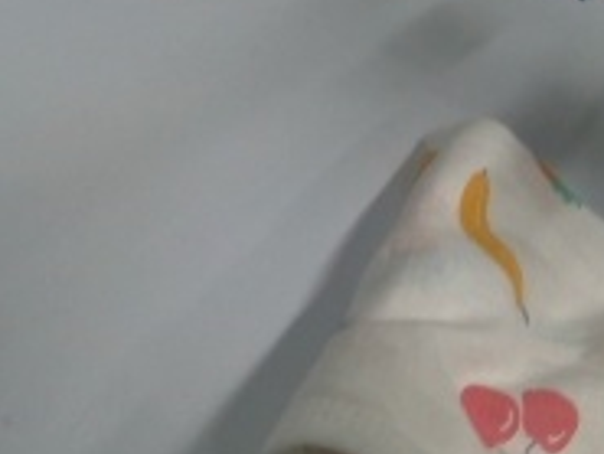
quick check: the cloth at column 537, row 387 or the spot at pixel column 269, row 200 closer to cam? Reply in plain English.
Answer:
The closer one is the cloth at column 537, row 387.
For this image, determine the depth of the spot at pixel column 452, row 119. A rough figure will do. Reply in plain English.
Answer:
261 millimetres or so.
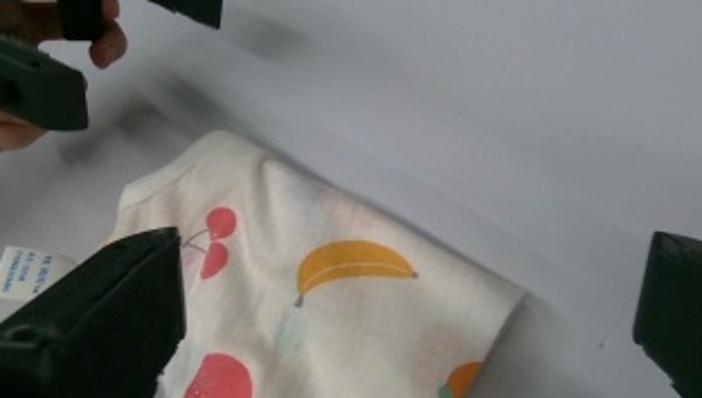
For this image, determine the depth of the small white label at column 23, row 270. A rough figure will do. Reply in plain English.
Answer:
191 millimetres or so.
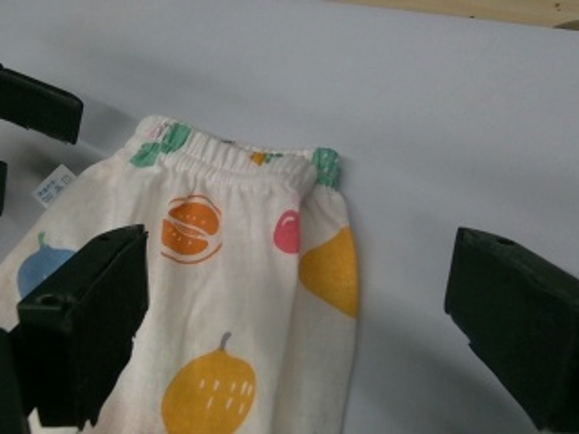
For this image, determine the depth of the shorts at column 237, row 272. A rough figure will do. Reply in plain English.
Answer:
136 millimetres or so.
